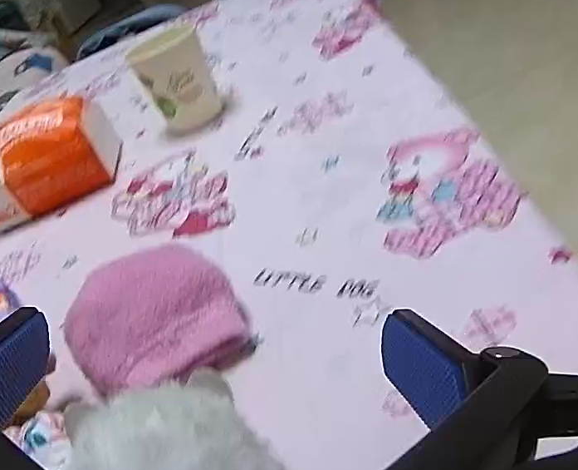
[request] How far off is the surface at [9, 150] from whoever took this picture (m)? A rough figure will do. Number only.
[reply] 0.45
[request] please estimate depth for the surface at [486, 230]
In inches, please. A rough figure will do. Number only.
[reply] 11
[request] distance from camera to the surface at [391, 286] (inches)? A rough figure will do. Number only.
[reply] 10
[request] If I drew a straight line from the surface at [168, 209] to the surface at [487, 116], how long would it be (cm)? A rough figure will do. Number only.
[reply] 89
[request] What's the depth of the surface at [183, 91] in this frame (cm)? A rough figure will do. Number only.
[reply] 47
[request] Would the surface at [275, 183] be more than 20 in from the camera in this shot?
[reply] No.
